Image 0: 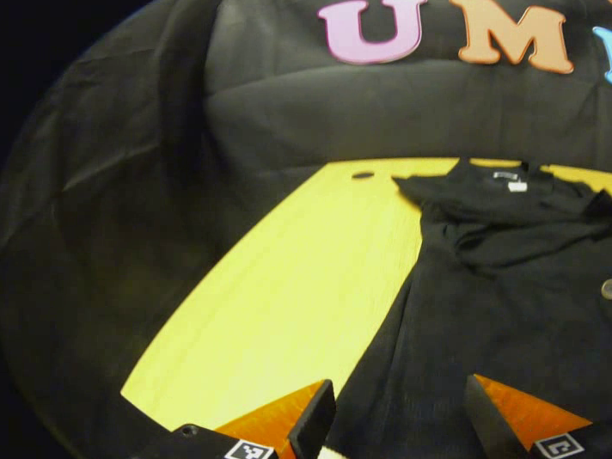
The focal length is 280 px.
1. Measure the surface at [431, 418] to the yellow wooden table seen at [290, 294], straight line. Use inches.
7.8 inches.
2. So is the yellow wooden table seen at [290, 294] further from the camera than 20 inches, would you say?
No.
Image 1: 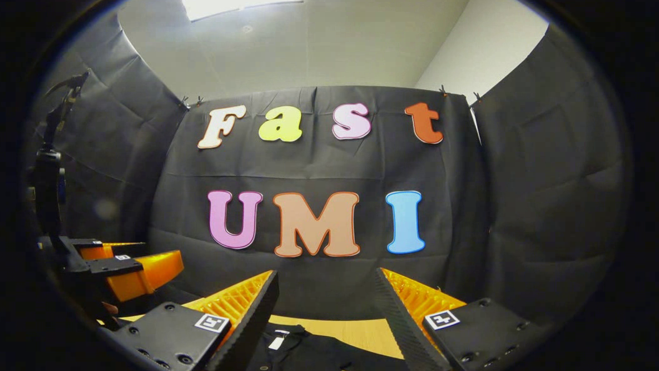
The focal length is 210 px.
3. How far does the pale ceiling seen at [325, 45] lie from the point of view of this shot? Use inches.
66.7 inches.
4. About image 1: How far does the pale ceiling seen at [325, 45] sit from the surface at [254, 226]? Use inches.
81.7 inches.
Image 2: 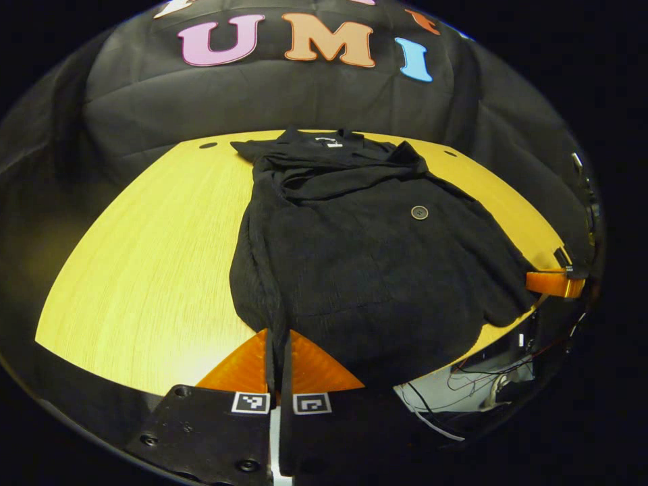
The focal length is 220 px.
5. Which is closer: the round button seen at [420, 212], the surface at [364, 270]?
The surface at [364, 270].
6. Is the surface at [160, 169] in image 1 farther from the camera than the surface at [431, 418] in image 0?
Yes.
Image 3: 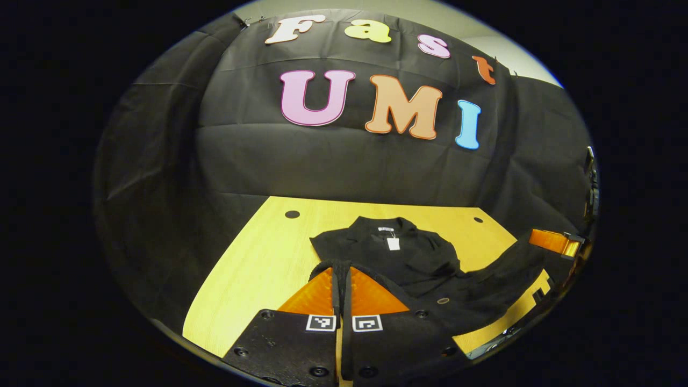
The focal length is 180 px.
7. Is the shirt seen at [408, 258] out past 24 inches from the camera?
No.
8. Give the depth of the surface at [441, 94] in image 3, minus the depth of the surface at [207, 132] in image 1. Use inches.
-20.2 inches.
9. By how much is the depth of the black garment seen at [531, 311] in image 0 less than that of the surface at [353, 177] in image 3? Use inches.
21.9 inches.
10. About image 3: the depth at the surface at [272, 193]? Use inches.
28.5 inches.
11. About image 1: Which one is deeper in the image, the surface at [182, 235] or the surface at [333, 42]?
The surface at [333, 42].
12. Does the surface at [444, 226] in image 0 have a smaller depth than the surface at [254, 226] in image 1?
Yes.
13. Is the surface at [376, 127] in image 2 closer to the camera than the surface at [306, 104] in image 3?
No.
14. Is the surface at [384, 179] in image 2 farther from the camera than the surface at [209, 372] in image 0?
Yes.
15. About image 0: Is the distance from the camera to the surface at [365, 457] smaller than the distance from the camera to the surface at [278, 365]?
Yes.
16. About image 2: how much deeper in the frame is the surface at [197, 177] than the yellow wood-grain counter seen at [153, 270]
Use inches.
6.4 inches.
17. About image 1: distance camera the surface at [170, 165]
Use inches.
39.2 inches.
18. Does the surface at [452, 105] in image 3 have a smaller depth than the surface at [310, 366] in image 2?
No.
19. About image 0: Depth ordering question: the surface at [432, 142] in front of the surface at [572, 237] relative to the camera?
No.
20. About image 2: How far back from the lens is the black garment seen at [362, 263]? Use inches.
7.2 inches.
